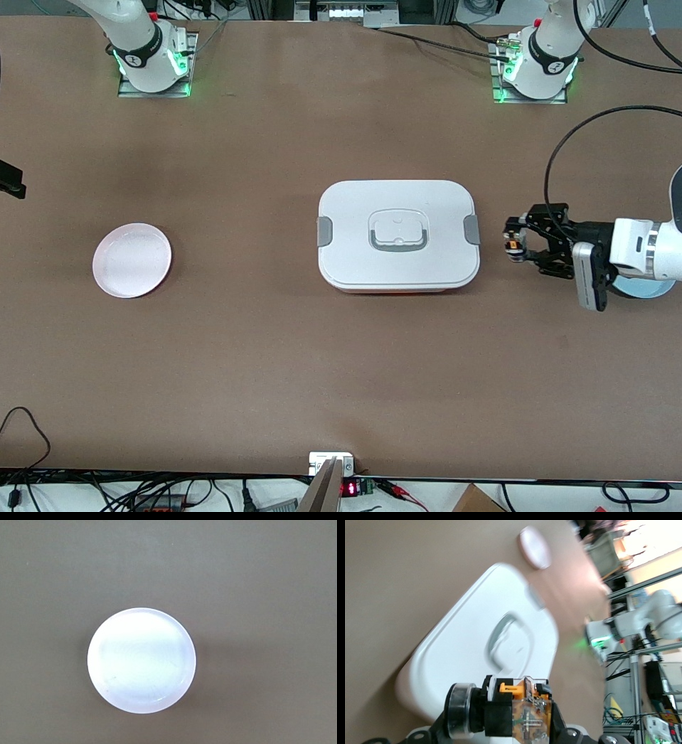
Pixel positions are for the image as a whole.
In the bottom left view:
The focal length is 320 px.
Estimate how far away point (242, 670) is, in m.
0.569
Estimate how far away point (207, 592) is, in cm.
53.7
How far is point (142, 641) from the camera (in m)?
0.547
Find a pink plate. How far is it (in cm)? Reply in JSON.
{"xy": [141, 661], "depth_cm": 55.5}
